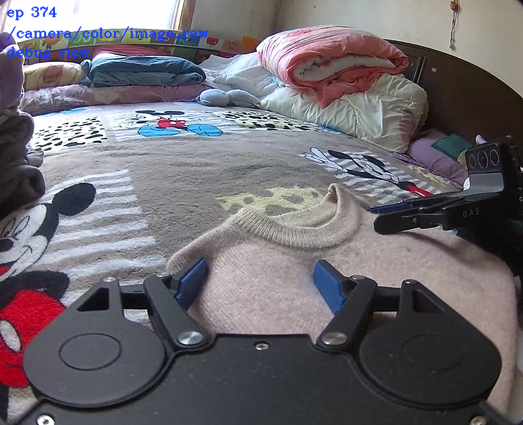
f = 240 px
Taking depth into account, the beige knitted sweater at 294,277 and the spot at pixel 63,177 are 11.6 inches apart.
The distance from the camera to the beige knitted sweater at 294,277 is 5.5 inches.
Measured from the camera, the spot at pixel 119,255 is 5.9 inches away.
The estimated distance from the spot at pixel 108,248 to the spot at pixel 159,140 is 11.3 inches.
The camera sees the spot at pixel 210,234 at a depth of 6.2 inches.
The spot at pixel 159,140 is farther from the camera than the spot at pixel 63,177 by 6.3 inches.
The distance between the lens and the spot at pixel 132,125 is 18.6 inches.
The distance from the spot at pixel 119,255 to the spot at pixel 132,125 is 17.2 inches.
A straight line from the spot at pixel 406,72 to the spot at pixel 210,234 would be 50.1 inches long.
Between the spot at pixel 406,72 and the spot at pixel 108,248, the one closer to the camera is the spot at pixel 108,248.
